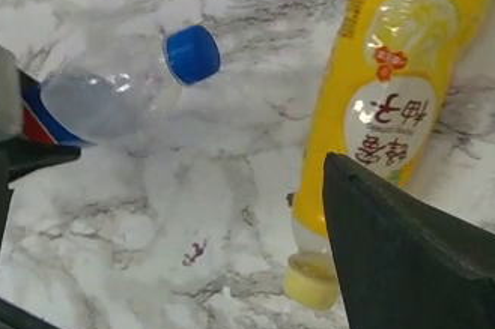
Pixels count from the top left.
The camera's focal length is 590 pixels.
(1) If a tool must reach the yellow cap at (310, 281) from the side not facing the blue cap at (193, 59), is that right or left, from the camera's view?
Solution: right
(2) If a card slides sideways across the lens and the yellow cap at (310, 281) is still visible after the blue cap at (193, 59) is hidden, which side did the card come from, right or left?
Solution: left
